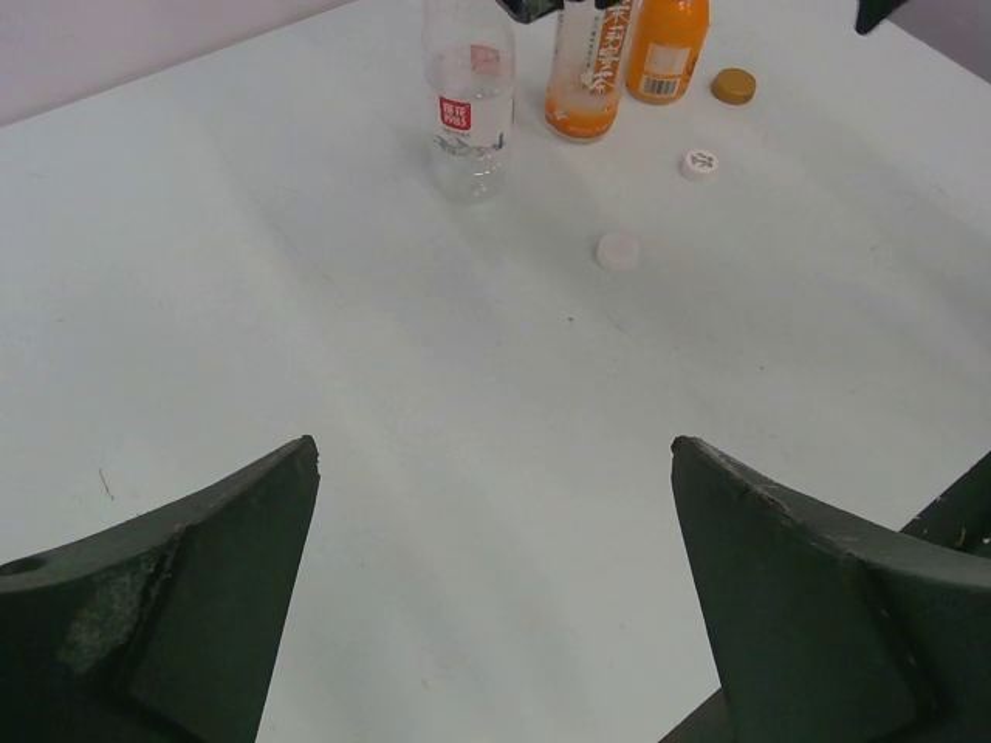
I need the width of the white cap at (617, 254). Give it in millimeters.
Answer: 35 millimeters
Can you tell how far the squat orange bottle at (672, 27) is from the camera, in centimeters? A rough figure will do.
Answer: 51 centimeters
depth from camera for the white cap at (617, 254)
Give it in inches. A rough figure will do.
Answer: 19 inches
